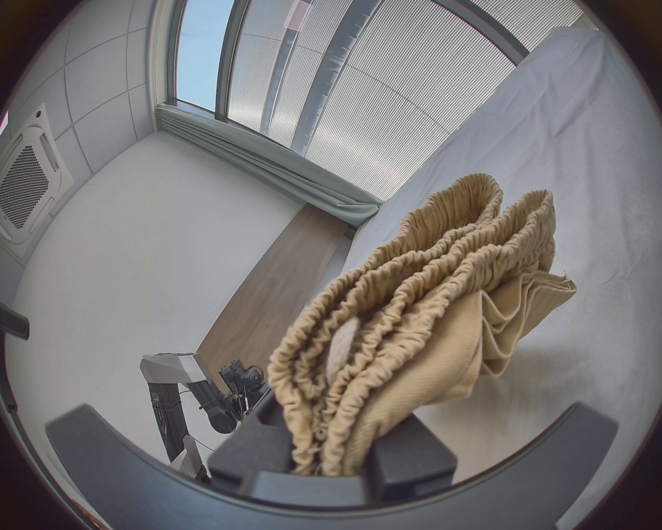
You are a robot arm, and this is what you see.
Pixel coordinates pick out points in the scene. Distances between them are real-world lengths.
Q: How long would a straight line from point (315,150) to point (301,271) be?
A: 0.861 metres.
Q: Is point (467,162) or is point (254,393) the farther one from the camera?
A: Point (467,162).
Q: Find the real distance, not the image one, between point (353,165) and point (254,393).
A: 1.301 metres.
Q: I'm trying to tell which is farther from the camera, point (241,311) or point (301,271).
A: Point (301,271).
Q: Estimate depth: point (353,165).
A: 1.135 metres.
Q: What's the distance from my viewpoint to point (267,321)?
A: 0.935 metres.
Q: Say the depth of point (315,150).
A: 1.149 metres.
Q: Now find how far point (267,321) is from point (467,162).
A: 1.135 metres.
